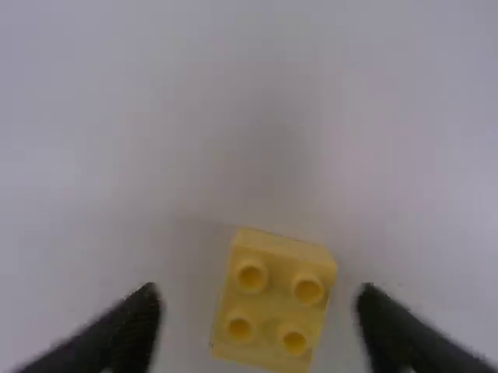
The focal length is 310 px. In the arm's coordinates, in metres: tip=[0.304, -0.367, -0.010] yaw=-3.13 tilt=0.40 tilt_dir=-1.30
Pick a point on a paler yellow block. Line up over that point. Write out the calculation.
Paler yellow block: pixel (281, 277)
Spot straight below the gripper: (257, 299)
Offset right in the picture ~ 0.008 m
Offset up in the picture ~ 0.011 m
Picture right, in the arm's axes = (cos(yaw), sin(yaw)) = (cos(-3.13), sin(-3.13)) = (-1.000, -0.012)
Picture up, in the arm's axes = (-sin(yaw), cos(yaw)) = (0.012, -1.000)
Move = offset right * picture right + offset up * picture up = 0.008 * (-1.000, -0.012) + 0.011 * (0.012, -1.000) = (-0.008, -0.011) m
Goal = tip + move = (0.304, -0.367) + (-0.008, -0.011) = (0.296, -0.378) m
Distance to move = sqrt((-0.008)**2 + (-0.011)**2) = 0.014 m
Lined up before the move (within 0.02 m)? 0.014 < 0.02, so yes
